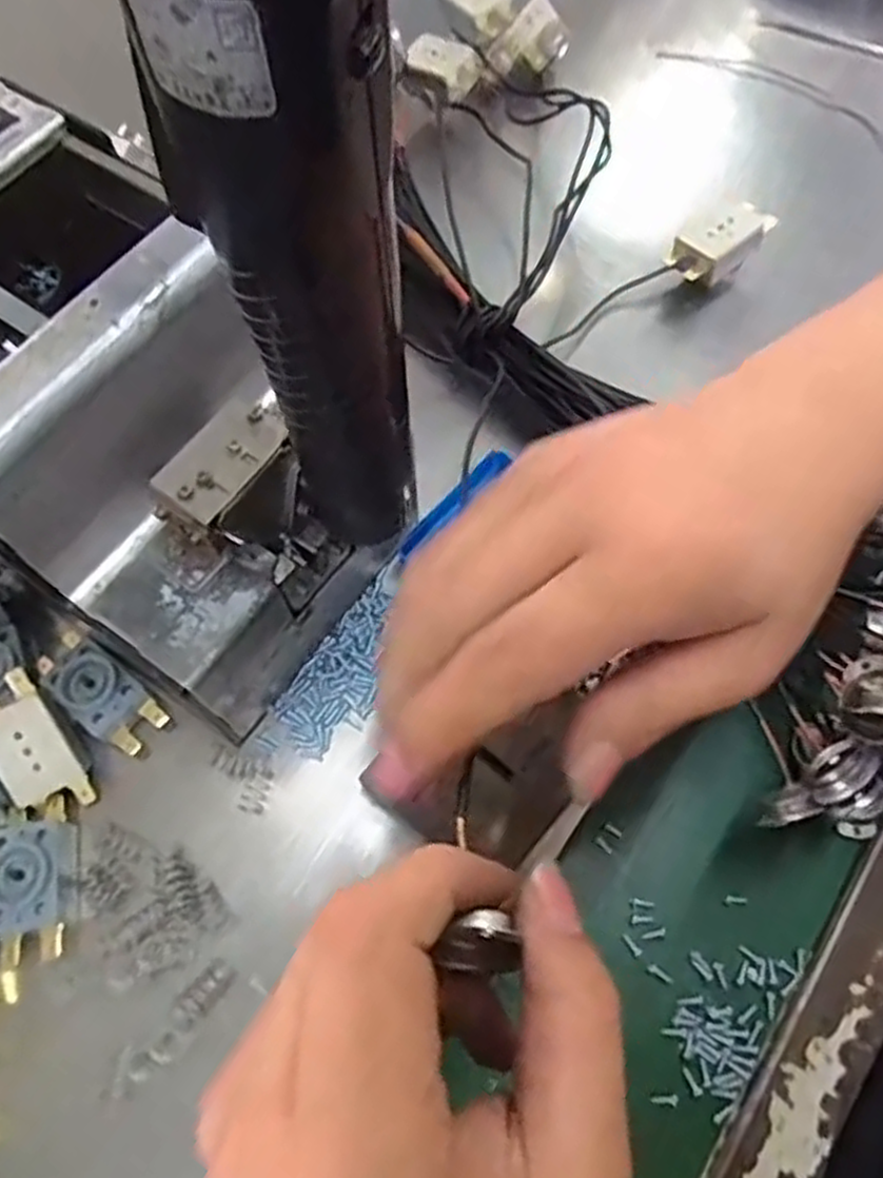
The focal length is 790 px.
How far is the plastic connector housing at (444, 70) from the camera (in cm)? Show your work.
Edges: (412, 41), (475, 85)
Real size ≈ 4.2 cm
Size in pixels = √((475 − 412)² + (85 − 41)²) = 77 px
Distance from the camera = focal length × real size / size in pixels = 790 × 4.2 / 77 = 43.1 cm
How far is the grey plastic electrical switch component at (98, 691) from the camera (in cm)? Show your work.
Edges: (50, 664), (143, 751)
Real size ≈ 5.2 cm
Size in pixels = √((143 − 50)² + (751 − 664)²) = 127 px
Distance from the camera = focal length × real size / size in pixels = 790 × 5.2 / 127 = 32.3 cm
